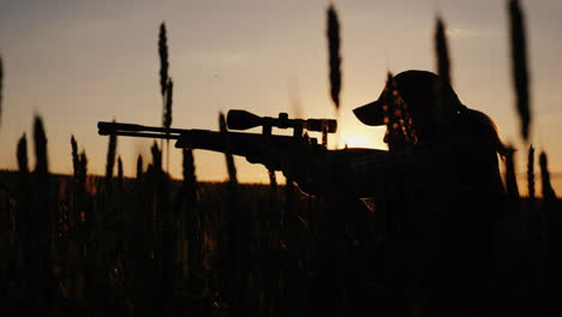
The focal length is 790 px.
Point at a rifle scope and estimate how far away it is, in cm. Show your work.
Pixel: (279, 121)
Opposite edges: (227, 119), (336, 126)
Size in the image = sqrt((336 - 227)^2 + (126 - 119)^2) = 109 px
True size ≈ 31.2 cm
Distance = focal length * true size / size in the image = 790 * 31.2 / 109 = 226.1 cm
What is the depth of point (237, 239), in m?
1.204
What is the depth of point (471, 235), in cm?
122.6
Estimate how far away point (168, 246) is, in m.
1.221
